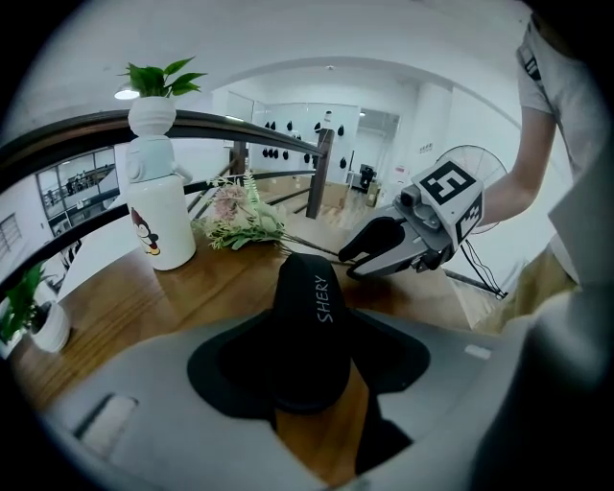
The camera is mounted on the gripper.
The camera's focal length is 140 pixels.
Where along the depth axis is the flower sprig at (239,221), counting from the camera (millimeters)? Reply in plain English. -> Its depth is about 238 mm.
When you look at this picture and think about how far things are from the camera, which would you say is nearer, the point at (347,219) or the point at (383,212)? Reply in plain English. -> The point at (383,212), I think.
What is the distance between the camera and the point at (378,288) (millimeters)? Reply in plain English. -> The point at (378,288) sits about 209 mm away.
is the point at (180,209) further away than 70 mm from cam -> yes
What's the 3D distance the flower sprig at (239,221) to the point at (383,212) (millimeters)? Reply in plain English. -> Best guess: 233 mm.
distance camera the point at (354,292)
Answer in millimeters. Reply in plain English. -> It's 197 mm away.
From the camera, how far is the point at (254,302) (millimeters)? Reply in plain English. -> The point at (254,302) sits about 159 mm away.
